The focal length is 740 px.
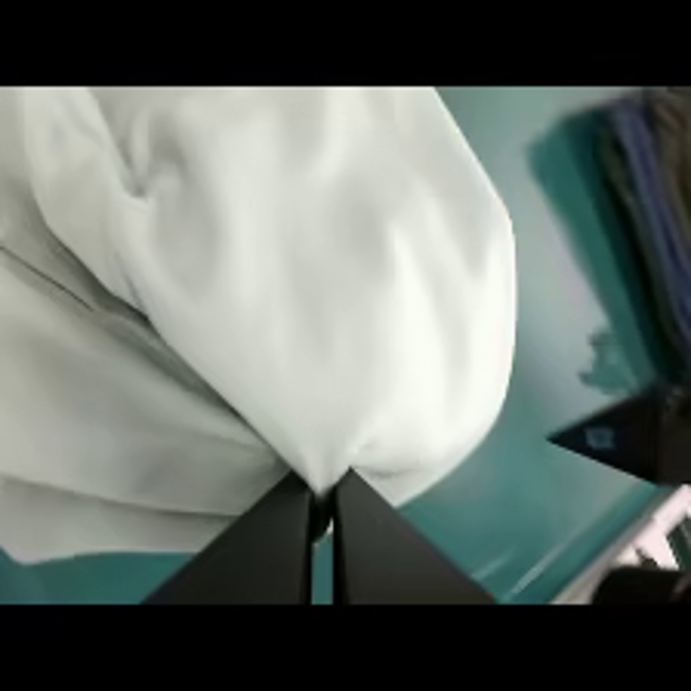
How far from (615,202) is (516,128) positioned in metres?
0.144

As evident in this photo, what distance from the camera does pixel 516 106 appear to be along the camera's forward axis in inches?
27.59

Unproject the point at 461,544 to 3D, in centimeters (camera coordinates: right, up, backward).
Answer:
(11.0, -14.8, -58.7)

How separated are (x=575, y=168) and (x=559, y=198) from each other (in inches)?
1.80

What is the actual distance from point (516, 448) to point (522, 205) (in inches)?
8.92

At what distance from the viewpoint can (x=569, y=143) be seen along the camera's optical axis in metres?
0.736

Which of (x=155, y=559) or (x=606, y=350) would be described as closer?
(x=155, y=559)

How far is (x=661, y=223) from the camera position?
0.736 meters

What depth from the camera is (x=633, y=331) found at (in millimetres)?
748

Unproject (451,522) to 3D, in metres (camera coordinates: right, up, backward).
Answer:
(0.103, -0.130, -0.585)

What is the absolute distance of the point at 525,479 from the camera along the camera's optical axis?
25.04 inches

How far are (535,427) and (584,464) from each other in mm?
71

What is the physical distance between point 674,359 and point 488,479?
0.951 ft

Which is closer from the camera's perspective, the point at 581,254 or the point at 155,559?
the point at 155,559

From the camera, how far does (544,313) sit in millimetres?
681

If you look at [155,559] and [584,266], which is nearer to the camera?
[155,559]

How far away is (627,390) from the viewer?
0.728 metres

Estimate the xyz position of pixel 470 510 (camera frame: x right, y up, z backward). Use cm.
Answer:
(12.0, -12.3, -59.7)

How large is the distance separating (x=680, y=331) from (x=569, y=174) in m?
0.196

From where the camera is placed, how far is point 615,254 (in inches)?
29.55

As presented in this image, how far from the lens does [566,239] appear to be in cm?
71.3
